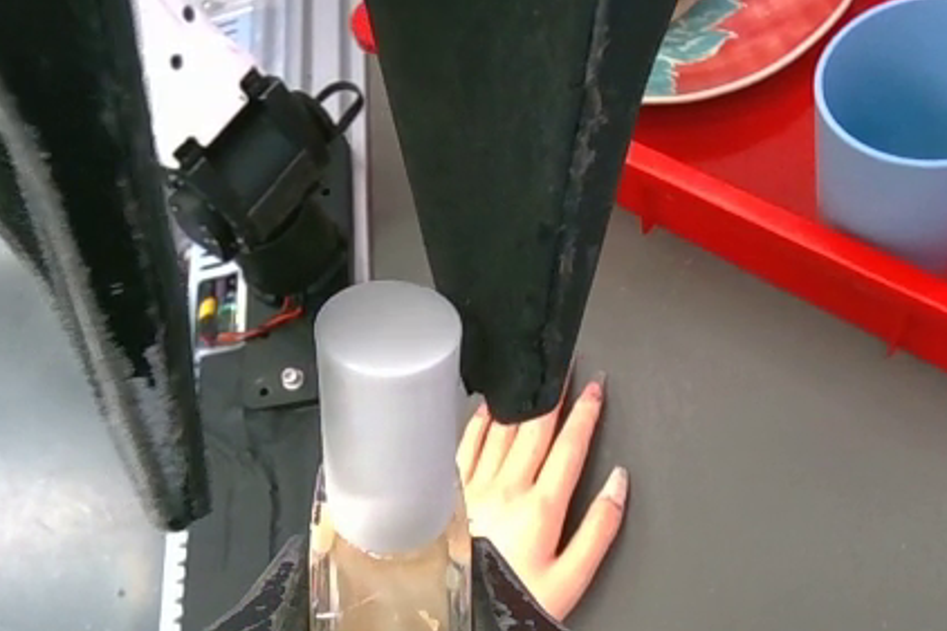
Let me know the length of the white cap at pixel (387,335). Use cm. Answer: The object referred to as the white cap at pixel (387,335) is roughly 3.3 centimetres long.
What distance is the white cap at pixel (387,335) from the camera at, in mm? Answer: The z-distance from the camera to the white cap at pixel (387,335) is 91 millimetres.
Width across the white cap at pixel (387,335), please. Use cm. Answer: A grasp on the white cap at pixel (387,335) requires a jaw opening of about 1.5 centimetres.
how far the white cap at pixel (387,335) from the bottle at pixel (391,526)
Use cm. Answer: The distance separating the white cap at pixel (387,335) and the bottle at pixel (391,526) is roughly 2.5 centimetres.
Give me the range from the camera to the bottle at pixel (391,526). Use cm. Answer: The depth of the bottle at pixel (391,526) is 10.5 centimetres.
